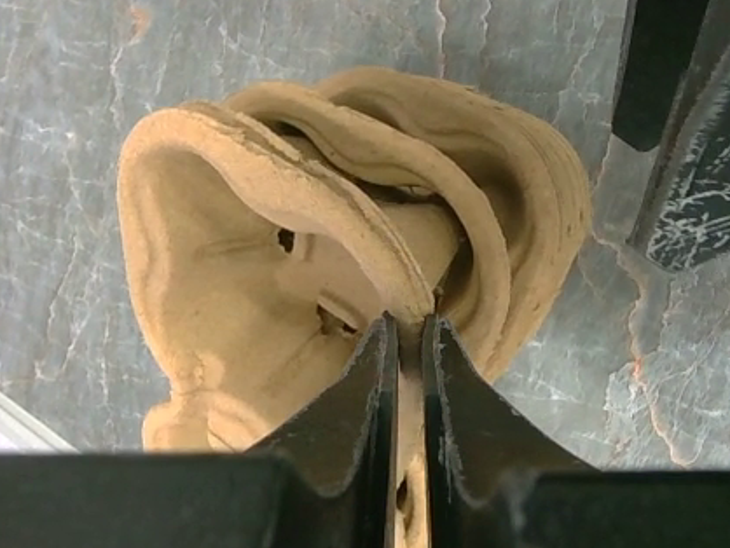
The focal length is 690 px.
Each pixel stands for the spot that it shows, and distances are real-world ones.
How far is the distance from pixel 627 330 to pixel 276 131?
200mm

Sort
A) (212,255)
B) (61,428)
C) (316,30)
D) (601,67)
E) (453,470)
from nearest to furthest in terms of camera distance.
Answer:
(453,470) → (212,255) → (601,67) → (316,30) → (61,428)

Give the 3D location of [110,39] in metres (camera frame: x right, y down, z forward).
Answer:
(-0.142, -0.132, 0.389)

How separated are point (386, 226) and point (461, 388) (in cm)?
5.2

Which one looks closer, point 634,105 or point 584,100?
point 634,105

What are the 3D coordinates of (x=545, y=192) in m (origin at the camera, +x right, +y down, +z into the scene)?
(0.056, -0.025, 0.207)

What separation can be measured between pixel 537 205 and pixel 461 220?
46 mm

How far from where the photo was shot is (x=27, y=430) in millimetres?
466

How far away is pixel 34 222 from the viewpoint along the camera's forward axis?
43.3 cm

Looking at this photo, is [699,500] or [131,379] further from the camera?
[131,379]

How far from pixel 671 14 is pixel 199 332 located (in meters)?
0.148

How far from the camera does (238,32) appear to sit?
0.357 metres

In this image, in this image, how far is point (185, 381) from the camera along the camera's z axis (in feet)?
0.676

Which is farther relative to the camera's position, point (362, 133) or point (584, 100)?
point (584, 100)

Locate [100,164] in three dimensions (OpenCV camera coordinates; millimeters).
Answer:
(-152, -63, 406)

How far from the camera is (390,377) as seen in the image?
0.365 ft

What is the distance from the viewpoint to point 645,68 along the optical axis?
0.135 meters

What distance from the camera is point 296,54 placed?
1.138ft

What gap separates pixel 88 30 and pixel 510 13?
242 millimetres

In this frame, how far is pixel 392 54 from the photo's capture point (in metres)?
0.327

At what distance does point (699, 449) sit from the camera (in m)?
0.303

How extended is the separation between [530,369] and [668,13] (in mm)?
226

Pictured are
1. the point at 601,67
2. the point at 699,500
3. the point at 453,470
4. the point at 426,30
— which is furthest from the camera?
the point at 426,30
